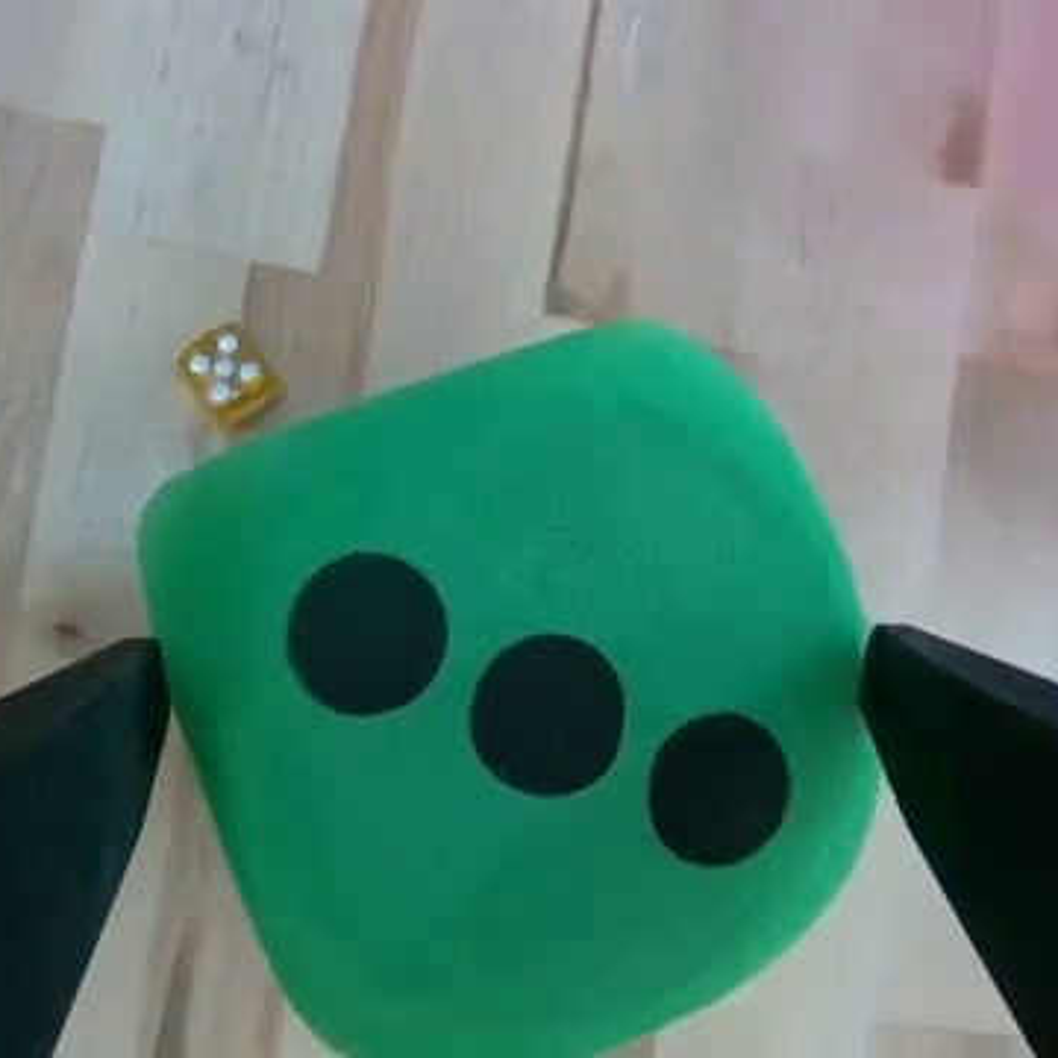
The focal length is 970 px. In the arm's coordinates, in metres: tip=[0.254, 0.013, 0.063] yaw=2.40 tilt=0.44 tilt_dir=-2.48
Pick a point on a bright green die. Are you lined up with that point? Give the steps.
Bright green die: pixel (512, 709)
Going straight down, the gripper lands at: (543, 688)
Error right in the image ≈ -0.005 m
Error up in the image ≈ -0.002 m
Image right, in the arm's axes = (cos(yaw), sin(yaw)) = (cos(2.40), sin(2.40)) = (-0.737, 0.675)
Image up, in the arm's axes = (-sin(yaw), cos(yaw)) = (-0.675, -0.737)
Move = error right × image right + error up × image up = -0.005 × (-0.737, 0.675) + (-0.002) × (-0.675, -0.737) = (0.005, -0.002) m
New position = tip + move = (0.254, 0.013) + (0.005, -0.002) = (0.259, 0.011) m
Length of the move = √(0.005² + (-0.002)²) = 0.005 m
Lined up (within 0.02 m)? 0.005 < 0.02, so yes
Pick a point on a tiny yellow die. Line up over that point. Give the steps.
Tiny yellow die: pixel (221, 374)
Going straight down, the gripper lands at: (543, 688)
Error right in the image ≈ -0.046 m
Error up in the image ≈ 0.049 m
Image right, in the arm's axes = (cos(yaw), sin(yaw)) = (cos(2.40), sin(2.40)) = (-0.737, 0.675)
Image up, in the arm's axes = (-sin(yaw), cos(yaw)) = (-0.675, -0.737)
Move = error right × image right + error up × image up = -0.046 × (-0.737, 0.675) + 0.049 × (-0.675, -0.737) = (0.001, -0.067) m
New position = tip + move = (0.254, 0.013) + (0.001, -0.067) = (0.255, -0.054) m
Length of the move = √(0.001² + (-0.067)²) = 0.067 m
Lined up to begin with (within 0.02 m)? 0.067 ≥ 0.02, so no
